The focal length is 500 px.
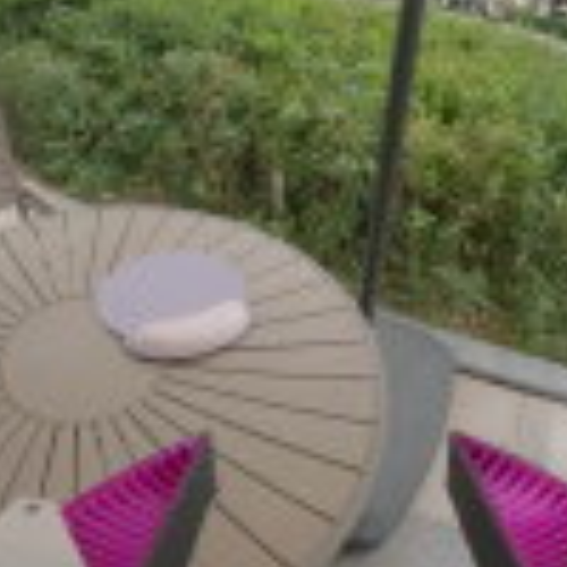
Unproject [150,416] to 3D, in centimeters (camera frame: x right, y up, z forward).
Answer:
(-16.0, -15.8, 56.2)

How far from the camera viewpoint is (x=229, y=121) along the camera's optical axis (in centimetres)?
215.6

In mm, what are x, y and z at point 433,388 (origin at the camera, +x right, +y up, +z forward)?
(474, -341, 1517)

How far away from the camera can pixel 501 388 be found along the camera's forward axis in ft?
5.421

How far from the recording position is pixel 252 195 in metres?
2.208

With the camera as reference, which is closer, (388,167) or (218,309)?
(218,309)

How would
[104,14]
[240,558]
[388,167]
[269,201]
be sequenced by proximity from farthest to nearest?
[104,14]
[269,201]
[388,167]
[240,558]

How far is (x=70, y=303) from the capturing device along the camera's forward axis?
0.710 meters

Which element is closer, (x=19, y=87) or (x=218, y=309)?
(x=218, y=309)

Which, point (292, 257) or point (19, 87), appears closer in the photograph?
point (292, 257)

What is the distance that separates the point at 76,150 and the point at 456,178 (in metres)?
2.008

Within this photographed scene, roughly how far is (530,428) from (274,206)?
136.6 cm

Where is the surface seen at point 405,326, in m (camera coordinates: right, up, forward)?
(0.440, -0.157, 1.764)

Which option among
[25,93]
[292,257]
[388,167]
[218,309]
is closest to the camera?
[218,309]

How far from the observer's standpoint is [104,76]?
99.69 inches

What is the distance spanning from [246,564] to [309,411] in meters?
0.210

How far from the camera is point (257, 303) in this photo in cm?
74.6

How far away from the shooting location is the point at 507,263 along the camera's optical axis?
1.737 meters

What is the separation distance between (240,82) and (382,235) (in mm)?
1253

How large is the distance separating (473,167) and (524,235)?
316 mm

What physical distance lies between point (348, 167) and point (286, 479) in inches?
60.18

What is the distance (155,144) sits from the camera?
2326 millimetres

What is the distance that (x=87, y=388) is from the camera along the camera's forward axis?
1.920 ft
